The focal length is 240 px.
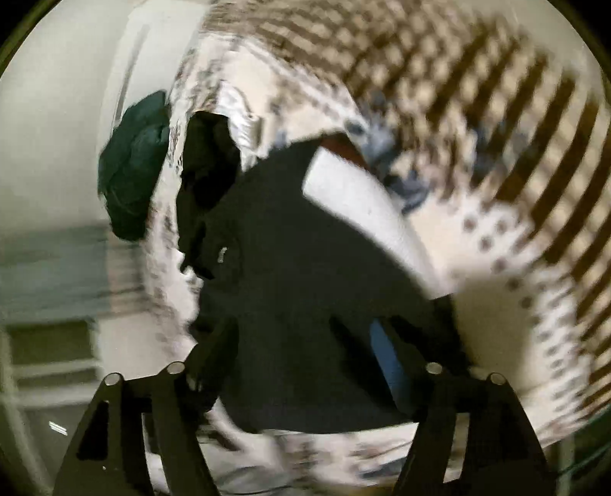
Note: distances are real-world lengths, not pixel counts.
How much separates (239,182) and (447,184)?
0.980 ft

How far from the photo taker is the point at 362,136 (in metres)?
0.217

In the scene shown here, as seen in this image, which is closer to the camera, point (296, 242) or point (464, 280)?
point (464, 280)

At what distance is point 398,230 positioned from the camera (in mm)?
199

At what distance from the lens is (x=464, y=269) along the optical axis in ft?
0.536

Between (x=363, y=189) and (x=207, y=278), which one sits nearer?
(x=363, y=189)

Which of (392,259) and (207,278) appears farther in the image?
(207,278)

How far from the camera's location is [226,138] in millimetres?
398

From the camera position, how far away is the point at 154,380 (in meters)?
0.061

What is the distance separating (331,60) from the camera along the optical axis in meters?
0.228

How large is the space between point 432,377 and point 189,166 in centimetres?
43.0

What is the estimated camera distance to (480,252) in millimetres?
152

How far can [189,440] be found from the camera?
42 mm

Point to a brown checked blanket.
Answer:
(478, 94)

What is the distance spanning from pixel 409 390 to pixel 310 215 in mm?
216

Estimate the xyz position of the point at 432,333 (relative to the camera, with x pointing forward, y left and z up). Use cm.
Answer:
(16.9, -10.7, -7.1)

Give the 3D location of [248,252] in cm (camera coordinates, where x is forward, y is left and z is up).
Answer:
(34.8, 8.6, -0.7)

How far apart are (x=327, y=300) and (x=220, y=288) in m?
0.247
